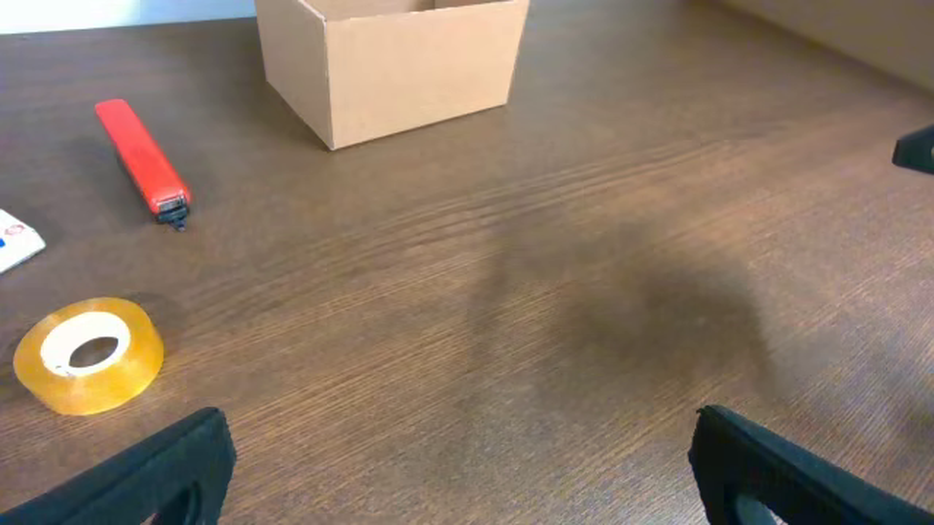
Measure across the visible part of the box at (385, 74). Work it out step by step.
Physical span ≈ 22.5 cm
Edge pixels: (266, 74), (511, 74)
Apparent span = 511 - 266 = 245 px
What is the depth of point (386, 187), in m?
0.361
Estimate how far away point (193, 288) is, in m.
0.272
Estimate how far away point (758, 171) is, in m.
0.459
